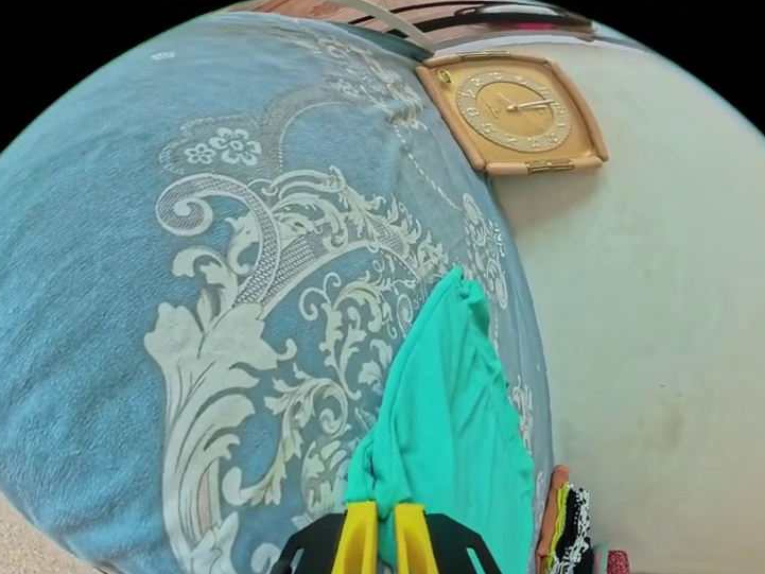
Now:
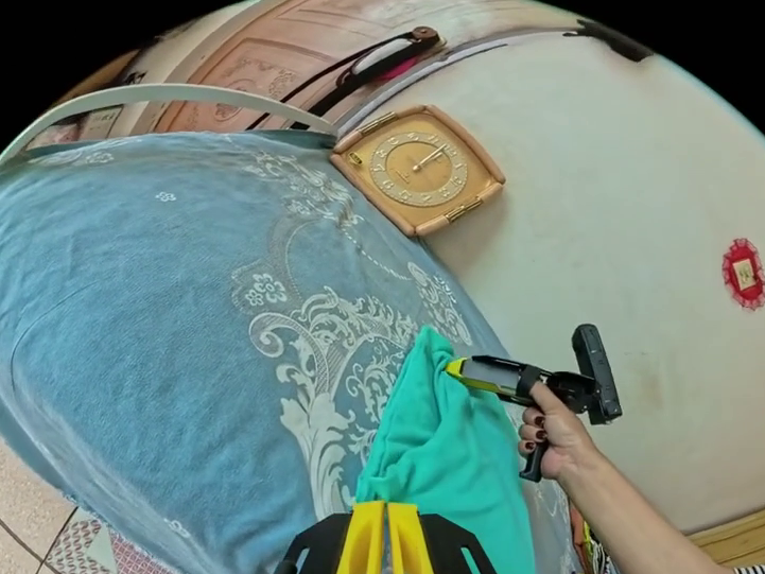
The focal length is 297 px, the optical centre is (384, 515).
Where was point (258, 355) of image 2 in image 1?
[153, 231]
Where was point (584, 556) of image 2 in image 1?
[541, 569]
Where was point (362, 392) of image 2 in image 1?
[325, 316]
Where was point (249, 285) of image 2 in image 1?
[202, 139]
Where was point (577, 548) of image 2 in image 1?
[538, 559]
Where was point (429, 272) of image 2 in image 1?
[485, 212]
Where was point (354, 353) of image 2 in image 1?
[336, 259]
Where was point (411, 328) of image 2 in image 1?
[438, 258]
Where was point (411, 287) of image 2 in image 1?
[457, 216]
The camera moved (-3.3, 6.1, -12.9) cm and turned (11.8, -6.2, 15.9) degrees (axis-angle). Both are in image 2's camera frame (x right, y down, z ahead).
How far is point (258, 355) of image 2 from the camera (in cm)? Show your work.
Same point in image 1: (153, 231)
Lens distortion: too large to triangulate
Depth by eye ≈ 26.3 cm
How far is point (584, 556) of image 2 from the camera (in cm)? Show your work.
Same point in image 1: (541, 569)
Lens distortion: too large to triangulate
Depth by eye ≈ 125.0 cm
